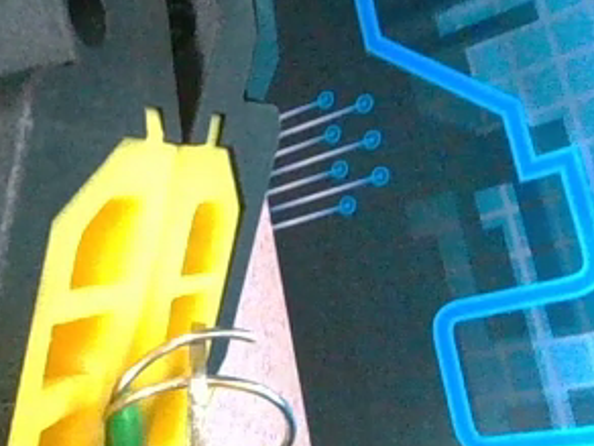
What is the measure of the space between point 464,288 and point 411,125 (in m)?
0.157

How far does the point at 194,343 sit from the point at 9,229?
41 millimetres

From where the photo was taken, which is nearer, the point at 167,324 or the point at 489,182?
the point at 167,324

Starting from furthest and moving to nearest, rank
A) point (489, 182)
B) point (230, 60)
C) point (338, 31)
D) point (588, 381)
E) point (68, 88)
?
1. point (338, 31)
2. point (489, 182)
3. point (588, 381)
4. point (230, 60)
5. point (68, 88)

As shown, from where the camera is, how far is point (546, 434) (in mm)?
680

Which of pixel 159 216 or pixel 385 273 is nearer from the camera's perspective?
pixel 159 216

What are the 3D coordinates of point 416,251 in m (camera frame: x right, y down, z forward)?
(0.105, 0.025, 0.747)

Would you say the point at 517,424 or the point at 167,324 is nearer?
the point at 167,324

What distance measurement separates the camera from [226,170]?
0.096 m

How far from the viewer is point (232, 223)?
102 millimetres

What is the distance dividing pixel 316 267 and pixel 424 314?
0.379 feet

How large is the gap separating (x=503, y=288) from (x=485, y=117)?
0.493 ft

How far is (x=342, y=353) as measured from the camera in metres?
0.771

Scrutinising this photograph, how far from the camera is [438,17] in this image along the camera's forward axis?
2.494 ft

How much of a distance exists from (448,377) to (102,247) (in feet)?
2.204

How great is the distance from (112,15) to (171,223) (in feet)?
0.082

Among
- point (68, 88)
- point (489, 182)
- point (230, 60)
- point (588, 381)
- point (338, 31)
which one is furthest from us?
point (338, 31)

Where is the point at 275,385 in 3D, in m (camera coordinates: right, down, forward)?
(-0.022, 0.151, 0.749)

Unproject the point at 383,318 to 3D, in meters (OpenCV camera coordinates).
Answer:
(0.077, 0.087, 0.756)

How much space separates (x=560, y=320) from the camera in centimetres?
68.4

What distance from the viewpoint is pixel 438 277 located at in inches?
28.98

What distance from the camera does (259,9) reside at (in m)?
0.097

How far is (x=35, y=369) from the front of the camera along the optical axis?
0.069 metres
